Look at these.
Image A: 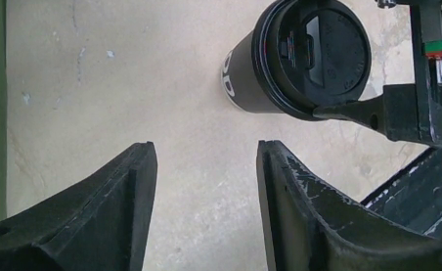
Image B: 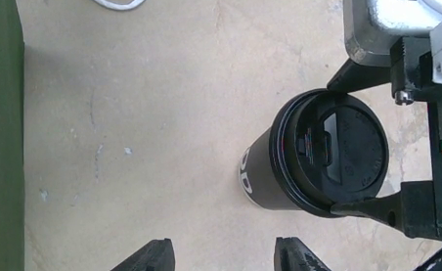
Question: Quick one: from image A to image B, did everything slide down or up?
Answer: down

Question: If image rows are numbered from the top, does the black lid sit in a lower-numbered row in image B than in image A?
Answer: no

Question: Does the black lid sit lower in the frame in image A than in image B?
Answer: no

